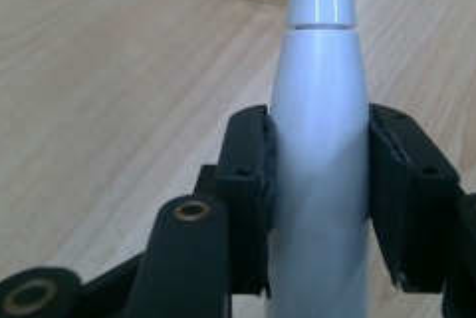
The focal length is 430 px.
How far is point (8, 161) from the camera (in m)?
0.205
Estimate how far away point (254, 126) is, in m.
0.095
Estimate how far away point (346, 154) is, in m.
0.095
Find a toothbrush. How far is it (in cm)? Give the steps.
Pixel: (320, 96)
Edge pixels: (272, 116), (367, 118)
Size in pixels = √((367 - 272)² + (118 - 116)²) = 95 px
Real size ≈ 2.2 cm
Distance from the camera = focal length · real size / size in pixels = 430 · 2.2 / 95 = 10.0 cm
